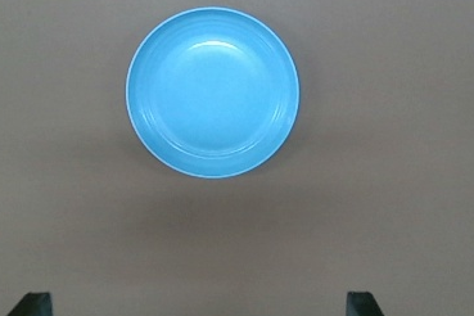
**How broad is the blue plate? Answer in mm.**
197mm

